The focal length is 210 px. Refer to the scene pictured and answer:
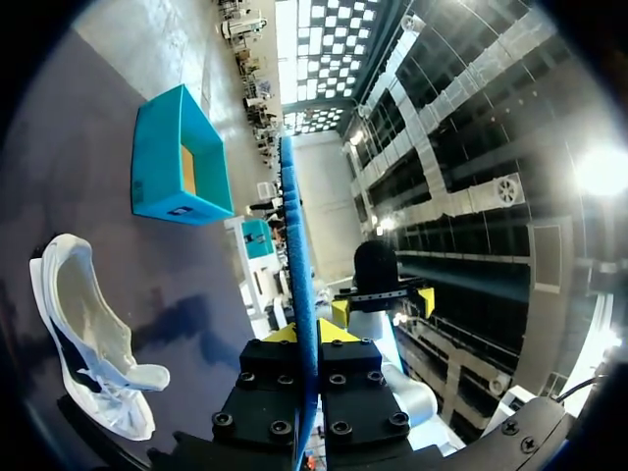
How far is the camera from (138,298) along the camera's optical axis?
0.930 ft

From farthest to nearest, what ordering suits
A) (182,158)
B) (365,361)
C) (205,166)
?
(205,166)
(182,158)
(365,361)

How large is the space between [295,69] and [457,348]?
11873mm

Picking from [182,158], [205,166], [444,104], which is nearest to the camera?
[182,158]

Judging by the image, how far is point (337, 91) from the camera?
7.91 metres

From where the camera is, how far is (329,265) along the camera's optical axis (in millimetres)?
8873

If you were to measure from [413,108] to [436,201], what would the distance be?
126.43 inches

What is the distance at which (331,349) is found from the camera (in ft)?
0.26

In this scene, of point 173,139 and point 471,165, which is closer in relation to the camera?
point 173,139

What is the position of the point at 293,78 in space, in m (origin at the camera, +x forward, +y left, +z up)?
(6.757, 0.769, 6.842)

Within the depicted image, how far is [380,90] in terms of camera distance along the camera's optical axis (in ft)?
20.74

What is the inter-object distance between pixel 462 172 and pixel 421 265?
350.7 cm

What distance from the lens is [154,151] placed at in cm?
31.3

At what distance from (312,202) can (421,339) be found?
7.23m

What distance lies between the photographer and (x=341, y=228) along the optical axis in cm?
898.4

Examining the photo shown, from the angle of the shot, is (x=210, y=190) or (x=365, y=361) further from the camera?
(x=210, y=190)

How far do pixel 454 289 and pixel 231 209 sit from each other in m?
6.23

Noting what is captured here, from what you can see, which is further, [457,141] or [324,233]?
[324,233]

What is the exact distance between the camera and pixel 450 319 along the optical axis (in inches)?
203.52

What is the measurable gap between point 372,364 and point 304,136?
10.27 m

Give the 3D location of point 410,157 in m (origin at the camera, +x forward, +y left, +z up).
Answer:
(6.375, -3.501, 2.951)

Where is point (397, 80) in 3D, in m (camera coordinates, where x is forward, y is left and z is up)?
(5.300, -3.056, 5.688)

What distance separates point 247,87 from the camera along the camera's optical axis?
21.374 ft
